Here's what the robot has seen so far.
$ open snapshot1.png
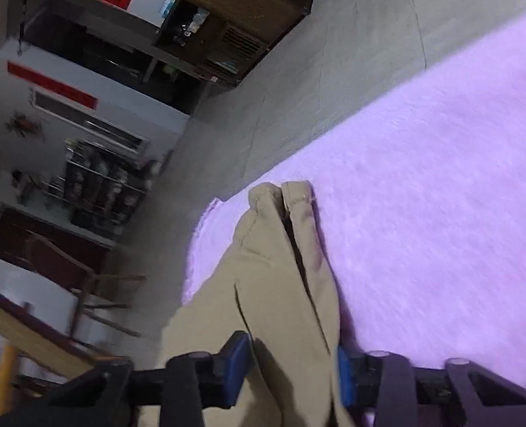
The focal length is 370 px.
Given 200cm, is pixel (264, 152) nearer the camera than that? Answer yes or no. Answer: yes
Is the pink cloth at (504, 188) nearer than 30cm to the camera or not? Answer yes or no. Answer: yes
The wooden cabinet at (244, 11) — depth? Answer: approx. 180.4cm
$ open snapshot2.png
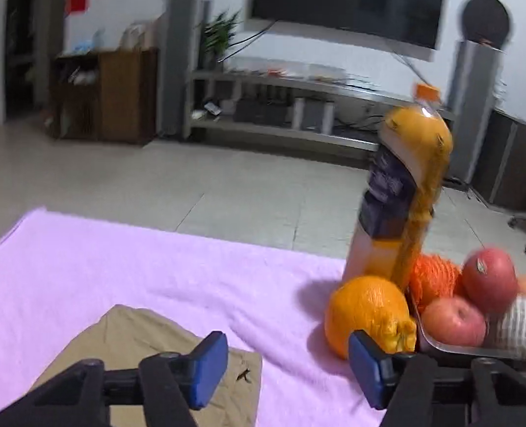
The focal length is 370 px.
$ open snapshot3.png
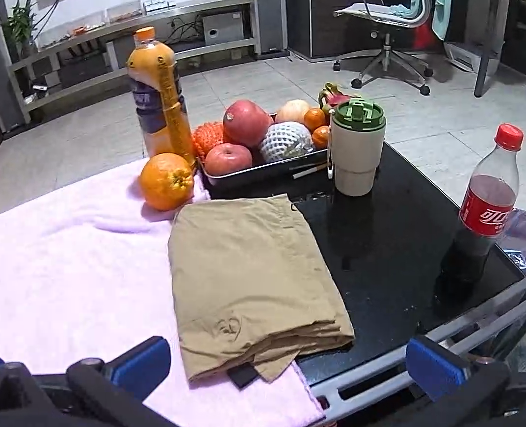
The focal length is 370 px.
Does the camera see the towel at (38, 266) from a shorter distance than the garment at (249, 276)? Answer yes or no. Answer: no
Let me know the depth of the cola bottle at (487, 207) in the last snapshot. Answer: approx. 33.7cm
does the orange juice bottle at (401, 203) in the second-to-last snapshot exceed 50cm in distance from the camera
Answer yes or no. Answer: no
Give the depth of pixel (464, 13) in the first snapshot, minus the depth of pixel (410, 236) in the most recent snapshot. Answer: 22.7cm
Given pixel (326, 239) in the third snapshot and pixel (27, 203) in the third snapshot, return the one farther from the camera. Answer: pixel (27, 203) in the third snapshot
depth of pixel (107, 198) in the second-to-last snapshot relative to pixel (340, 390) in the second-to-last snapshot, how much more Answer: approx. 123.0cm
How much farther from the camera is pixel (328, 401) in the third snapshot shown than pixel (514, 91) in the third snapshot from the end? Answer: 20.5cm
